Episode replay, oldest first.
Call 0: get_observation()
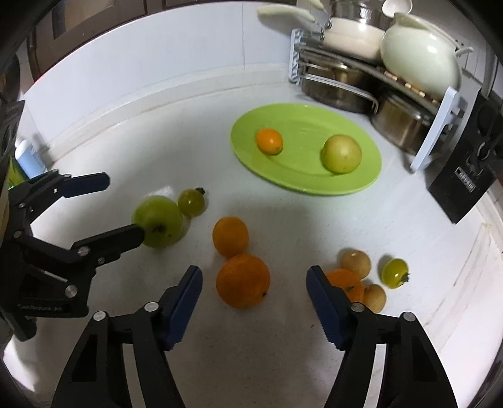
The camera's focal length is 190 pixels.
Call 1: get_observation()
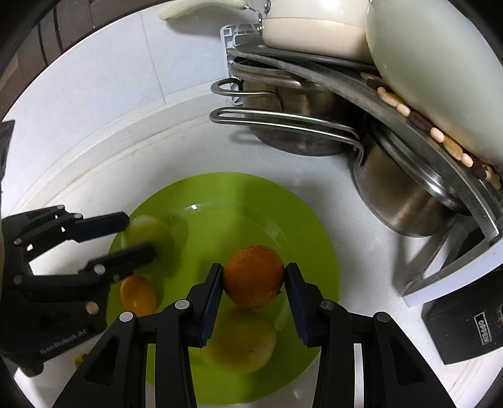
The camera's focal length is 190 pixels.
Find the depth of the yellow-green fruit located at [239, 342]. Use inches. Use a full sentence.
The yellow-green fruit located at [239, 342] appears at a camera distance of 4 inches.

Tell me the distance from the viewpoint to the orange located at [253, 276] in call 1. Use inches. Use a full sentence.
From where the picture was taken, the orange located at [253, 276] in call 1 is about 4 inches away.

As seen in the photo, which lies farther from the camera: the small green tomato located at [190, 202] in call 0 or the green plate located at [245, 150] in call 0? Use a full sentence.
Between the small green tomato located at [190, 202] in call 0 and the green plate located at [245, 150] in call 0, the greater distance from the camera belongs to the green plate.

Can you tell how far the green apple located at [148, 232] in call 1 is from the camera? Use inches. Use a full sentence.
The range from the camera to the green apple located at [148, 232] in call 1 is 6 inches.

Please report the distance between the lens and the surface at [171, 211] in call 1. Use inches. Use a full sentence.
Relative to the camera, the surface at [171, 211] in call 1 sits at a depth of 8 inches.

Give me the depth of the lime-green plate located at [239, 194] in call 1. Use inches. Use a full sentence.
Measured from the camera, the lime-green plate located at [239, 194] in call 1 is 8 inches away.

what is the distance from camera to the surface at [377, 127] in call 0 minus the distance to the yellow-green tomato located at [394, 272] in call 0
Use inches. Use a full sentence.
Measured from the camera, the surface at [377, 127] in call 0 sits behind the yellow-green tomato located at [394, 272] in call 0 by 7 inches.

